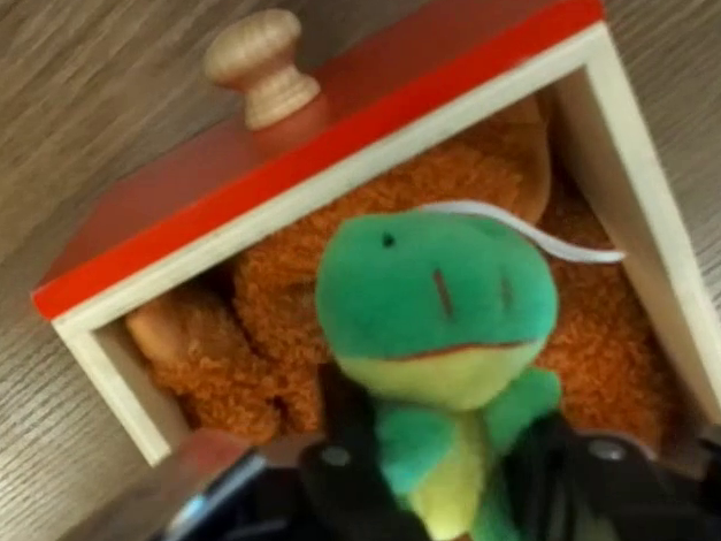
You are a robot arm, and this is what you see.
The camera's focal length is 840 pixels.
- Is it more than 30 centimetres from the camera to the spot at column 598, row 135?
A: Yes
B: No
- B
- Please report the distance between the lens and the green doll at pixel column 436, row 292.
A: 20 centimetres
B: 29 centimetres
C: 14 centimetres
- C
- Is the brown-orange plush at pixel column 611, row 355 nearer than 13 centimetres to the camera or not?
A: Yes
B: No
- B
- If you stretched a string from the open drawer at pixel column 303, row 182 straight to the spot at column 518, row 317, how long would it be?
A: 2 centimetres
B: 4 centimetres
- B
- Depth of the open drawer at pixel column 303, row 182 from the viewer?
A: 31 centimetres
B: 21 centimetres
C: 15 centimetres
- C
